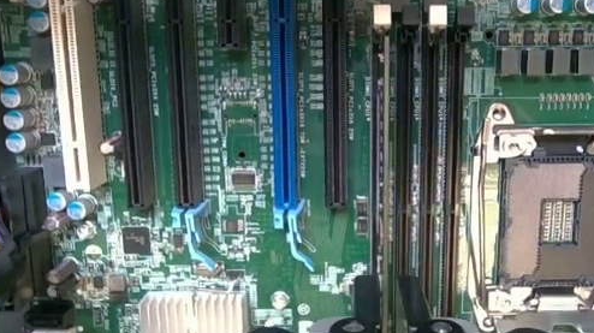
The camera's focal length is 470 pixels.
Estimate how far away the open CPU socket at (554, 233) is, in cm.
20.6
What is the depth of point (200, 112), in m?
0.197
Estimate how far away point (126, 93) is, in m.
0.188
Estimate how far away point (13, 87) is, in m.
0.187
